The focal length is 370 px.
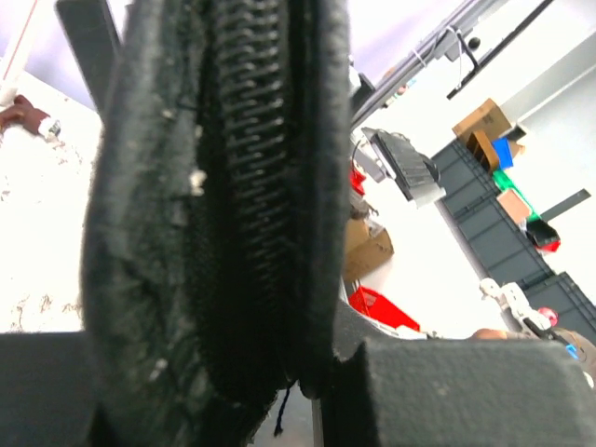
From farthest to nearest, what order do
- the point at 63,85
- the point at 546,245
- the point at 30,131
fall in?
the point at 546,245 > the point at 63,85 > the point at 30,131

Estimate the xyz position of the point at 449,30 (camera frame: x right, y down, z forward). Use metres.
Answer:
(0.290, -0.385, 0.702)

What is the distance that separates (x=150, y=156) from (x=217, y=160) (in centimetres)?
1.3

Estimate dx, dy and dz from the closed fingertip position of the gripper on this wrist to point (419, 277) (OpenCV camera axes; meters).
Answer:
(0.824, 0.325, 2.351)

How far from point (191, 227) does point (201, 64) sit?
30mm

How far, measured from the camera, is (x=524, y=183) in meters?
2.48

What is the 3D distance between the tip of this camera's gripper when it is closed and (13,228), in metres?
0.50

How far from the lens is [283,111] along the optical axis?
0.07 m

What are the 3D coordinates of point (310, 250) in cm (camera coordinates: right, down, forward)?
(0.2, 0.4, 7.1)

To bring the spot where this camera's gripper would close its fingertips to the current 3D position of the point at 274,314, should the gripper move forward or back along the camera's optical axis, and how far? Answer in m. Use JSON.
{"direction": "back", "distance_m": 0.073}

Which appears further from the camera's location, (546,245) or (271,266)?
(546,245)

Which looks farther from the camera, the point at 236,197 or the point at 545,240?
the point at 545,240

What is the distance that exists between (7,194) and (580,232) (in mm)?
2629

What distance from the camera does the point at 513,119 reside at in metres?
2.76

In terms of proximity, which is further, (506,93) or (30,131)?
(506,93)

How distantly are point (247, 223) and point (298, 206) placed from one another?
1.1cm

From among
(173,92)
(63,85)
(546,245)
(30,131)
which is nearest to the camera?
(173,92)

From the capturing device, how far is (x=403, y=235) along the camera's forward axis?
8.901 ft

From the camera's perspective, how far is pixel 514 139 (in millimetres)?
2660

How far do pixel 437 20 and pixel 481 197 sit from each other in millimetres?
1989

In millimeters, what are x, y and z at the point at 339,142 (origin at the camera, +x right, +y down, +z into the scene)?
(7, -16, 68)

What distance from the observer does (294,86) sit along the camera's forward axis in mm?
70

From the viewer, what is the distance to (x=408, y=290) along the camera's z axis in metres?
2.51

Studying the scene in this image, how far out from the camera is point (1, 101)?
568 mm

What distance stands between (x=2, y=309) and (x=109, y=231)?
1.592ft

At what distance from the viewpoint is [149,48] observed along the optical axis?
0.198 ft

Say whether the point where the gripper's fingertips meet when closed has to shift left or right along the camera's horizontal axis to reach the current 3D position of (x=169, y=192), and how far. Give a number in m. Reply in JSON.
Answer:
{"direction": "left", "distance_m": 0.017}
